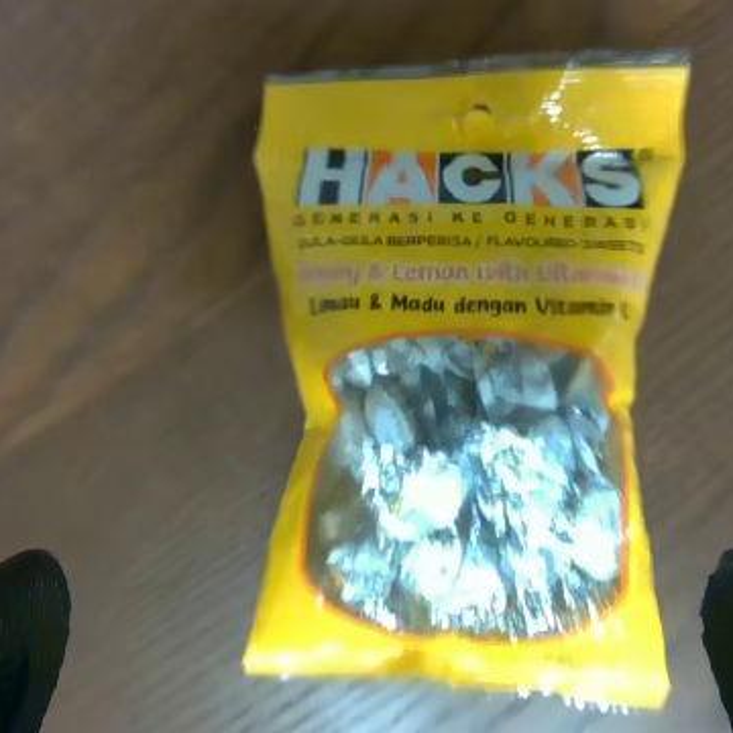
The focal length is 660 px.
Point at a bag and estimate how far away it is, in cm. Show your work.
Pixel: (471, 180)
Endpoints: (453, 682), (474, 61)
Size in pixels = √((474 − 453)² + (682 − 61)²) = 621 px
True size ≈ 15.9 cm
Depth = focal length × true size ÷ size in pixels = 660 × 15.9 ÷ 621 = 16.9 cm
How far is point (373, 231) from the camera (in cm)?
16.4
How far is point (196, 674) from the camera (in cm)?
19.9
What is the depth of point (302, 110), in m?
0.178
